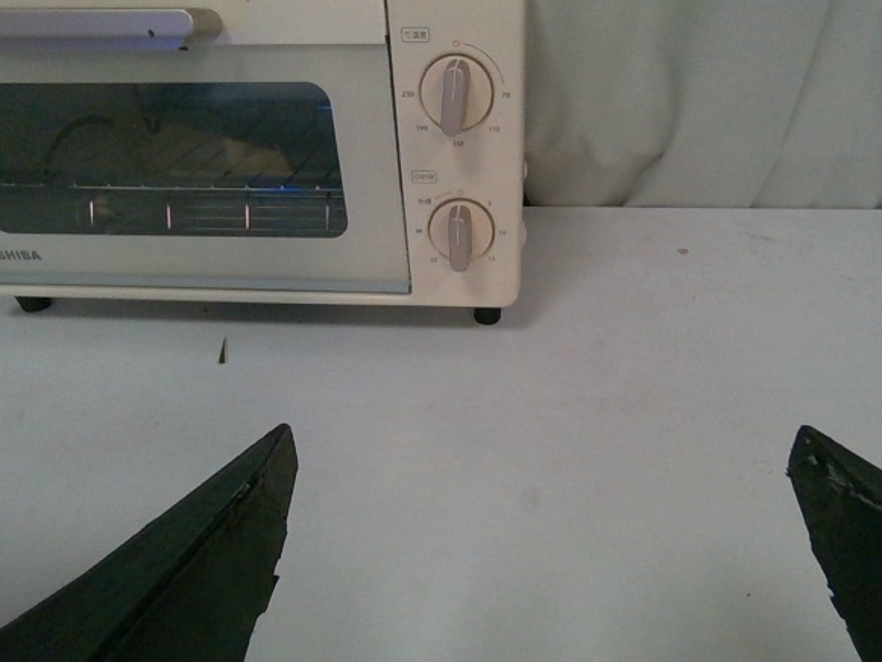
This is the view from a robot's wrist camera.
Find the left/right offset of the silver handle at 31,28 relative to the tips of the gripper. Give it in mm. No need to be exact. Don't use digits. left: two hundred seventeen millimetres
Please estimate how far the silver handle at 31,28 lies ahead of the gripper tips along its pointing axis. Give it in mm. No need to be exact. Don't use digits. two hundred twenty-seven millimetres
